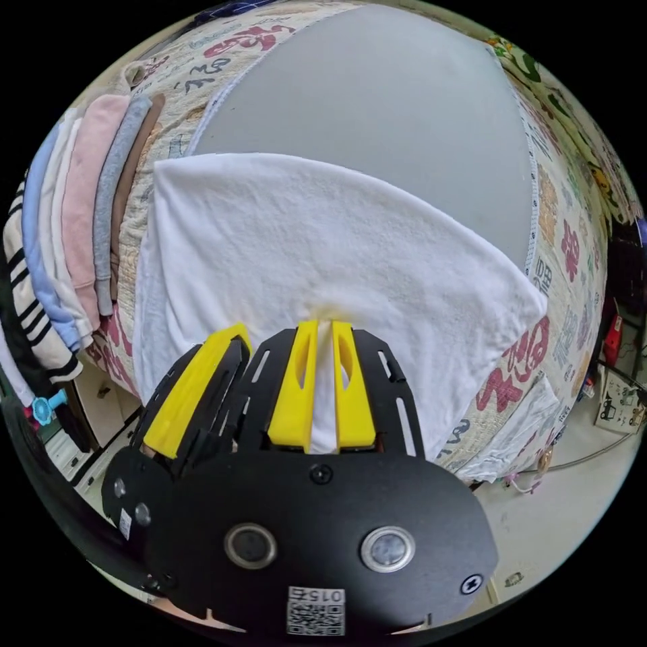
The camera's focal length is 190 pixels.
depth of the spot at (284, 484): 0.042 metres
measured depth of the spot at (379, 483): 0.041 metres
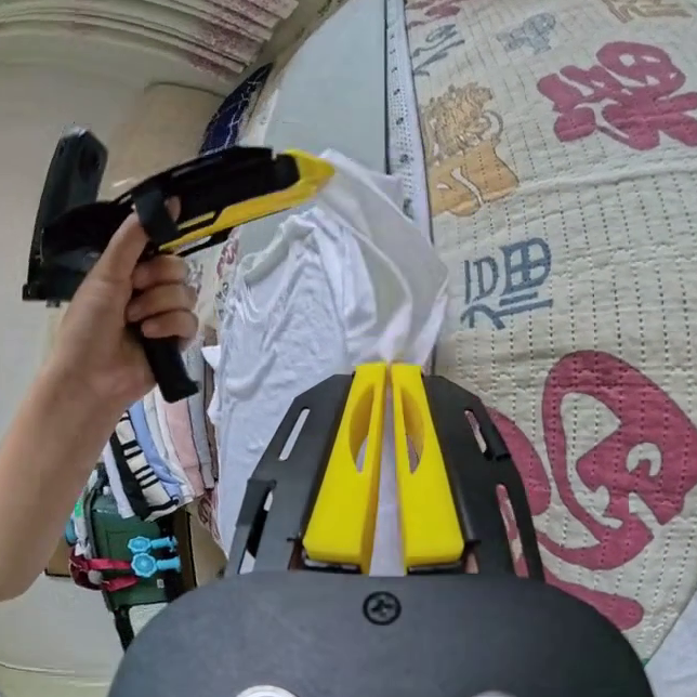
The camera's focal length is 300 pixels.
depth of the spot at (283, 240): 0.482 metres
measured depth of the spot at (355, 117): 0.411 metres
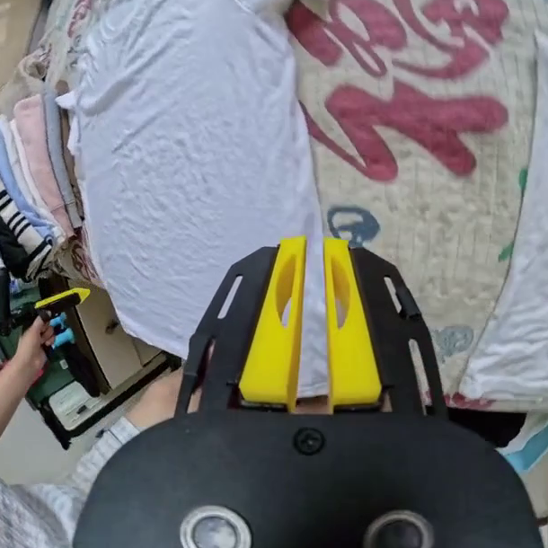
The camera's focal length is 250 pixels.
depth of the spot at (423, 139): 0.182 metres
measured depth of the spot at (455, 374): 0.251 metres
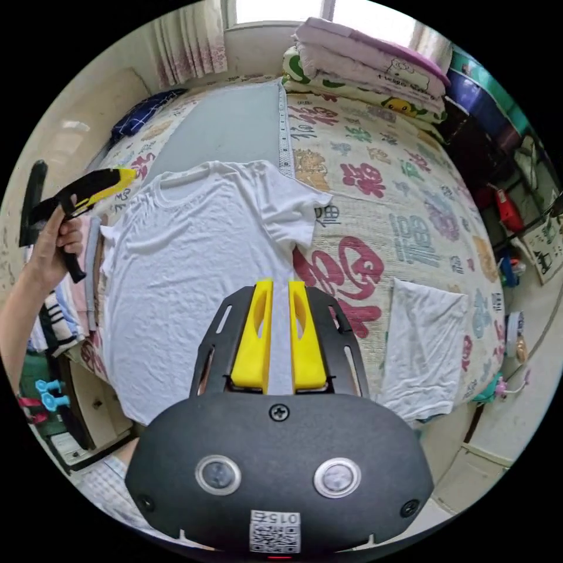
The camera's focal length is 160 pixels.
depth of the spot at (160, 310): 0.335 metres
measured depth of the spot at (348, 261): 0.365 metres
